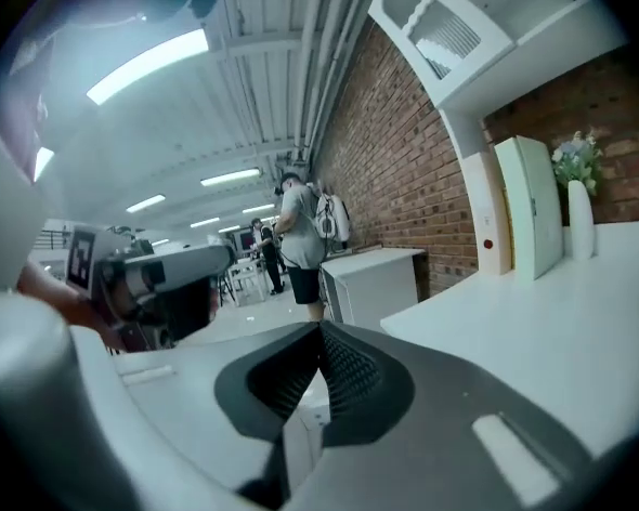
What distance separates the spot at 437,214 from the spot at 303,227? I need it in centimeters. About 90.8 cm.
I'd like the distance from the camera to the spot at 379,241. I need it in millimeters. About 1433 mm.
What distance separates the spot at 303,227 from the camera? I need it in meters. About 1.259 m.
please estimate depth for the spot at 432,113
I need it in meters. About 0.537 m.
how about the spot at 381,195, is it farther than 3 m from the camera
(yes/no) No.
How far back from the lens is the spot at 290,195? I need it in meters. About 1.221 m.
